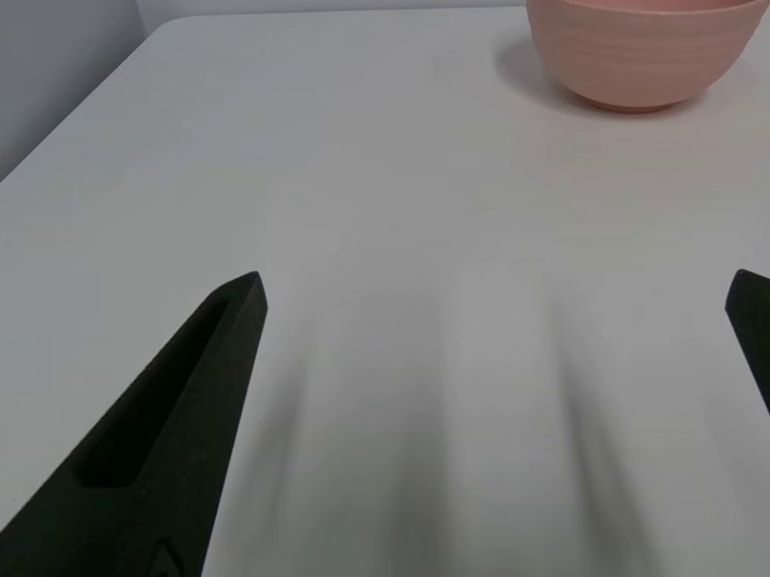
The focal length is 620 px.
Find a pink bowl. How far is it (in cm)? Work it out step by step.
Pixel: (647, 29)
Endpoints: (533, 40), (749, 40)
Apparent size = 749 − 533 = 216 px
Physical size ≈ 12.3 cm
Distance from the camera = focal length × physical size ÷ apparent size = 620 × 12.3 ÷ 216 = 35.3 cm
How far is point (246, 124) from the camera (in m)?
0.40
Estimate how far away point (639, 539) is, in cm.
18.4
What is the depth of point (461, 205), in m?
0.32
